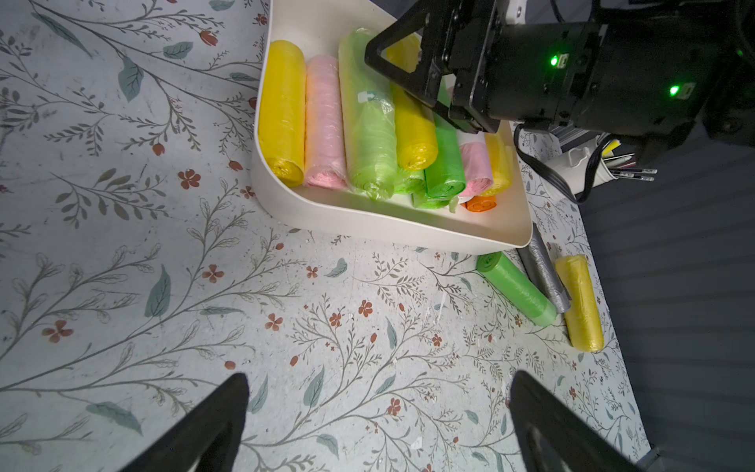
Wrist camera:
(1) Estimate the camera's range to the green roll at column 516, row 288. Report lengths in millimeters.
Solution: 382 mm
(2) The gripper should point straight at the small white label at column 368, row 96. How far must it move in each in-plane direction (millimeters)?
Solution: left by 7 mm; up by 85 mm
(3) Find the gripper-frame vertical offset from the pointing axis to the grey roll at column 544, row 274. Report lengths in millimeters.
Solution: down by 162 mm
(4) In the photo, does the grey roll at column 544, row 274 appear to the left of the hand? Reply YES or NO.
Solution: NO
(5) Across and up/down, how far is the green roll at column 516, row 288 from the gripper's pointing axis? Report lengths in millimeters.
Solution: right by 202 mm; down by 149 mm
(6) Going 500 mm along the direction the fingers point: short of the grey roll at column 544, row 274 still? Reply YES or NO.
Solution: NO
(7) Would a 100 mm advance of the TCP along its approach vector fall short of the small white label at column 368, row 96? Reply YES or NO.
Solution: YES
